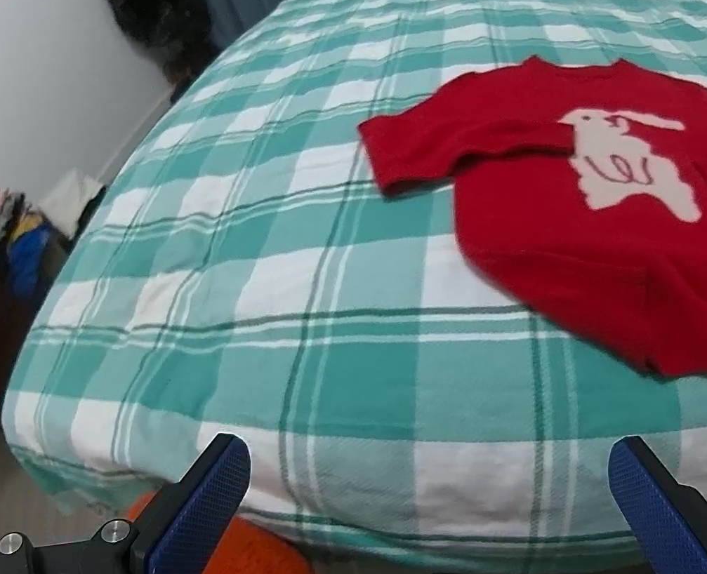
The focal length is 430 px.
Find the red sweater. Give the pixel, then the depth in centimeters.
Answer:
[608,216], 29.4 centimeters

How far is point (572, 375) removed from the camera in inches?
9.37

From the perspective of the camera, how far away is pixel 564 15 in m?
0.594

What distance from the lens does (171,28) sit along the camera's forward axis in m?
1.937

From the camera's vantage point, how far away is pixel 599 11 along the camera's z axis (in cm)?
59.8

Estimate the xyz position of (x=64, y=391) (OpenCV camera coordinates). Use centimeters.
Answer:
(-31.0, 10.0, 37.3)

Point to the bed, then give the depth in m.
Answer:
(291,286), 0.356 m

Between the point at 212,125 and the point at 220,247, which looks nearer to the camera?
the point at 220,247

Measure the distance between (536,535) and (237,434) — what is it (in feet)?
0.690

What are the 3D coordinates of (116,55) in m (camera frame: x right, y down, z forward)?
(-1.291, -1.206, 1.796)

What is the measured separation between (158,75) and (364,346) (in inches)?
98.82

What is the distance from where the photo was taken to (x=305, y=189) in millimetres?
446

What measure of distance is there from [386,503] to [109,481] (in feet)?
0.890

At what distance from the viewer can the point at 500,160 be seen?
374 millimetres

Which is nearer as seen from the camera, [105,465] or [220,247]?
[105,465]

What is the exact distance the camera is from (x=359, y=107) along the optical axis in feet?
1.708

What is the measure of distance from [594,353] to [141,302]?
429 mm

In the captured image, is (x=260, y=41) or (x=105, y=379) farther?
(x=260, y=41)

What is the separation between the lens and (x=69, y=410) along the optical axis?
1.152 ft
